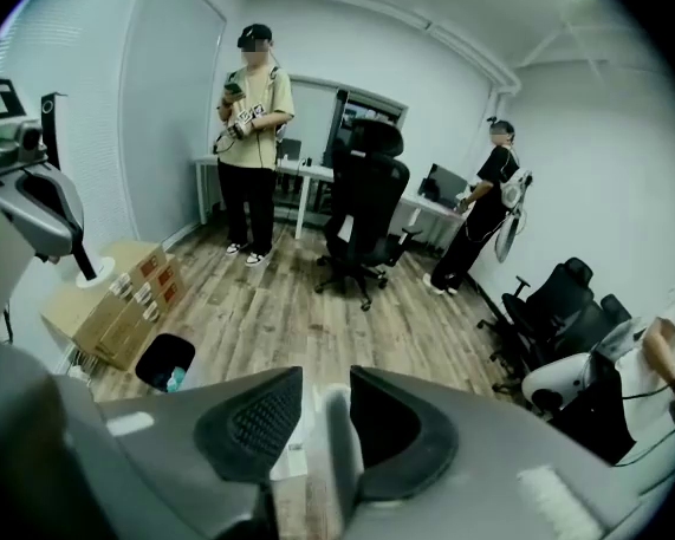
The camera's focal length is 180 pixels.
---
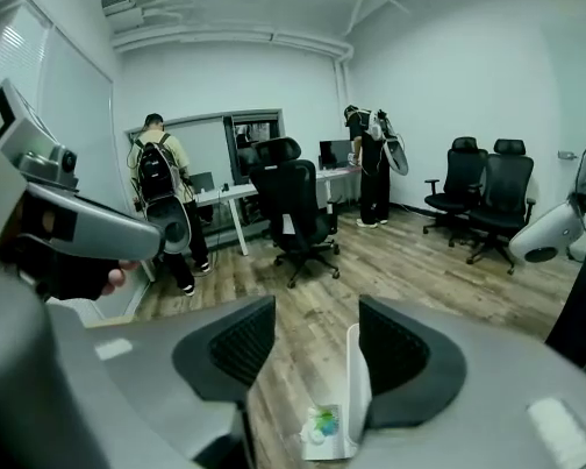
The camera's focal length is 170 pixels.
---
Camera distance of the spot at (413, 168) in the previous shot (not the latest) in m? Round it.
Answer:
I'd say 2.2 meters.
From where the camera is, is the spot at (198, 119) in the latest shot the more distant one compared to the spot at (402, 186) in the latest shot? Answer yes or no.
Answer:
No.
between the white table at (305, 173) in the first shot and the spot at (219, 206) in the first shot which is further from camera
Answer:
I think the spot at (219, 206) in the first shot.
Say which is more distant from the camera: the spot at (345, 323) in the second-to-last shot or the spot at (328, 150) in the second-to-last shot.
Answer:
The spot at (328, 150) in the second-to-last shot, it's more distant.
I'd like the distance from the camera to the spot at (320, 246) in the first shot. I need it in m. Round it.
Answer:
The camera is 2.0 meters from the spot at (320, 246) in the first shot.
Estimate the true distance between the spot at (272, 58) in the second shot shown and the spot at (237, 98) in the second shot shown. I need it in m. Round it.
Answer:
I get 0.9 meters.
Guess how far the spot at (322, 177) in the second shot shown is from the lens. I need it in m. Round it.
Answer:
Around 2.1 meters.
